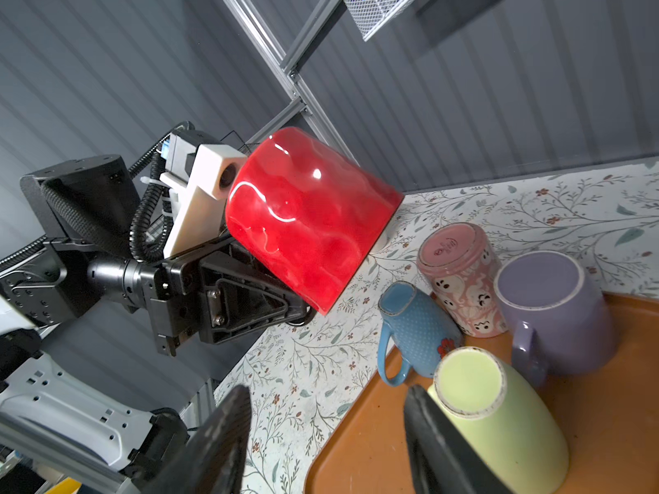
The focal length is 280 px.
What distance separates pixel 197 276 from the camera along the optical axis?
7.76 inches

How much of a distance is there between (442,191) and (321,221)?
2.027 feet

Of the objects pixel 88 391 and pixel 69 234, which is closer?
pixel 69 234

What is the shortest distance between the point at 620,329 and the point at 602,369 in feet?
0.145

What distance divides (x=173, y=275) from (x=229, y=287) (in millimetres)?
38

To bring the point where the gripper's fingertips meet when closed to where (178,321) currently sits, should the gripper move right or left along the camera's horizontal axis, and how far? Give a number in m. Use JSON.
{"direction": "left", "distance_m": 0.105}

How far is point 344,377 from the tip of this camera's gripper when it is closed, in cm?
40.4

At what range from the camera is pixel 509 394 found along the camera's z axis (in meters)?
0.208

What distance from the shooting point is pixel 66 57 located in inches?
23.64

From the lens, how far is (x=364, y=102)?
716 mm

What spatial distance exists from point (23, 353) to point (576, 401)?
0.663 m

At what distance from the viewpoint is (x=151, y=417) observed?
17.97 inches

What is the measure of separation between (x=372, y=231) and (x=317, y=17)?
2.147 feet

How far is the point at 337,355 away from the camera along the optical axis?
0.517 meters

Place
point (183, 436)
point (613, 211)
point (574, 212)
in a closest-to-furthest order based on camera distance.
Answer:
1. point (613, 211)
2. point (574, 212)
3. point (183, 436)

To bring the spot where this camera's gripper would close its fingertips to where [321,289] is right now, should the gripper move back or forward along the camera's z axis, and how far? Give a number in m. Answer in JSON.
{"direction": "forward", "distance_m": 0.056}

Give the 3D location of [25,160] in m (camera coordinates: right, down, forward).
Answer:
(-0.650, -0.175, 0.585)

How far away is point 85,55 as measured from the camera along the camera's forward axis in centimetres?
61.5

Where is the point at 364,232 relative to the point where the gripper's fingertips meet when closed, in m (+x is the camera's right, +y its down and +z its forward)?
(0.019, -0.055, 0.045)

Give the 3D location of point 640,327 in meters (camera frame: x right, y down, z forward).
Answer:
(0.294, 0.071, 0.266)

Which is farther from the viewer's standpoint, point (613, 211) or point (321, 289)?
point (613, 211)

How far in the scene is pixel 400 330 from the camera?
0.339 meters

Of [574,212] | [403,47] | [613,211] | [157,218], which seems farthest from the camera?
[403,47]

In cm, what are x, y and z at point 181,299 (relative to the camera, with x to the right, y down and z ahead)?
(-10.4, 3.4, 19.5)

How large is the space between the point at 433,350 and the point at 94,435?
48.9 cm

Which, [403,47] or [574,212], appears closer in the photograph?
[574,212]

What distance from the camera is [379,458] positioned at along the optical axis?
335 millimetres
